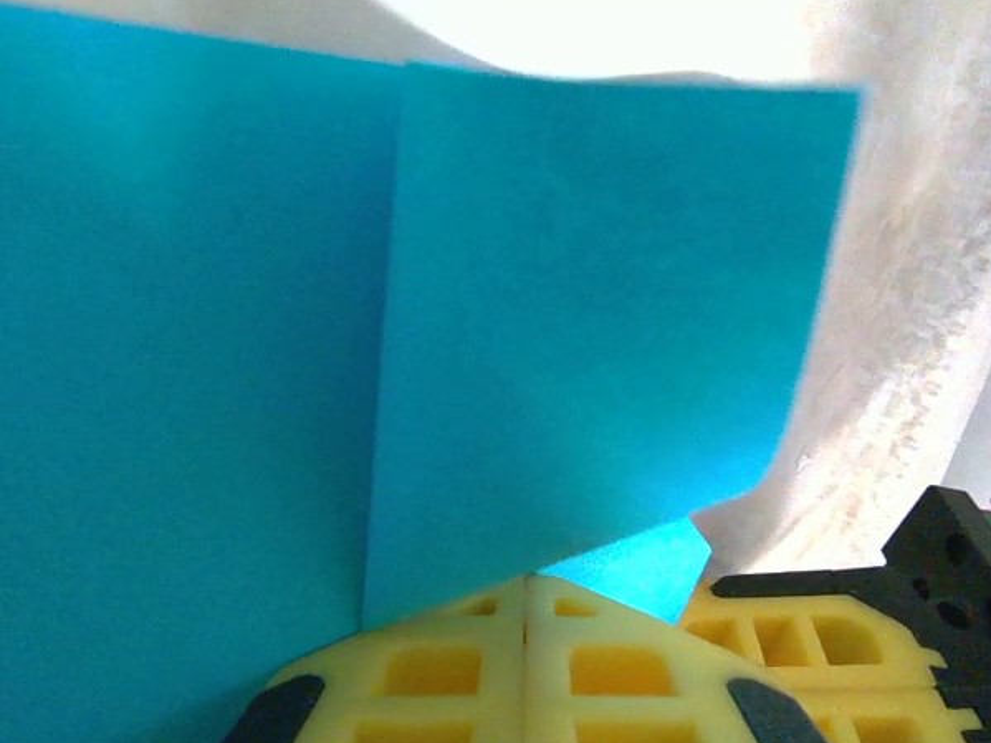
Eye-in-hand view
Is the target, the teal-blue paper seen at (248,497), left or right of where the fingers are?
left

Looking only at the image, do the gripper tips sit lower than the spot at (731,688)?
no

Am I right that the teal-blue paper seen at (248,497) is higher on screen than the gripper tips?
yes

